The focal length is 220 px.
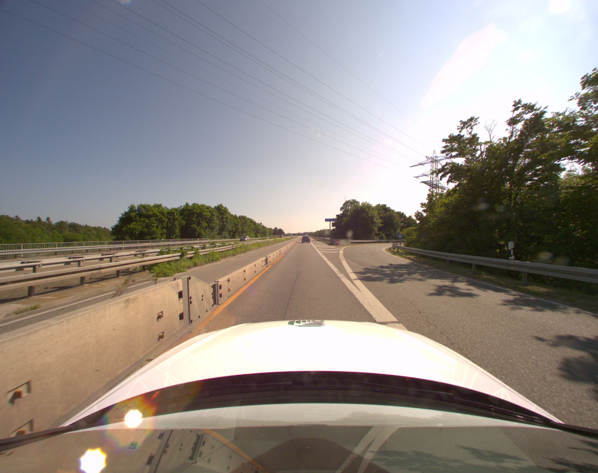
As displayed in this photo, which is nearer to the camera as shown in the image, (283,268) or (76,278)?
(76,278)

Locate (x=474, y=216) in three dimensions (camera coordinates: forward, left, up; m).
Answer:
(13.80, -10.56, 1.15)

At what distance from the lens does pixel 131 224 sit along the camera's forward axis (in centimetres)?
3644

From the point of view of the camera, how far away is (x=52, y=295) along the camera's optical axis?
19.7 feet

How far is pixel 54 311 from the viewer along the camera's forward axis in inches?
193

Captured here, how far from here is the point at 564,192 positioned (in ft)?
27.6

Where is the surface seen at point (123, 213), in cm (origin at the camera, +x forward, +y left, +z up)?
(3948, 3167, 373)

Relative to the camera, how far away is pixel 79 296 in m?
6.07

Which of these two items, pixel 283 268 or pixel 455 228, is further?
pixel 455 228

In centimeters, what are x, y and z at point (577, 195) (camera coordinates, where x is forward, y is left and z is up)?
(779, -956, 136)

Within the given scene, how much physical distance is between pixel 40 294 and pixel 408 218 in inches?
3348

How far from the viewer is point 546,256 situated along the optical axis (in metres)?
9.95

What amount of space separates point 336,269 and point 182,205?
54982 mm

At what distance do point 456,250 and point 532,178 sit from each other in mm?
5447

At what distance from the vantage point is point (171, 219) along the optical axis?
40.3 meters

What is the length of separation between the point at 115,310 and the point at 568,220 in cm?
1508

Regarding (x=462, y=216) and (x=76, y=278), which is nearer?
(x=76, y=278)

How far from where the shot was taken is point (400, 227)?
69.2 meters

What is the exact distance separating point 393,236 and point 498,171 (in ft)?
187

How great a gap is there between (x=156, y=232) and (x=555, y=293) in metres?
42.5

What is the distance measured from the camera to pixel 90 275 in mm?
6959

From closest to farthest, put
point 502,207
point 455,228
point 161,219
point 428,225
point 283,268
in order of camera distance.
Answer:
point 283,268 → point 502,207 → point 455,228 → point 428,225 → point 161,219

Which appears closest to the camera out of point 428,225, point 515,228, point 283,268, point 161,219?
point 283,268
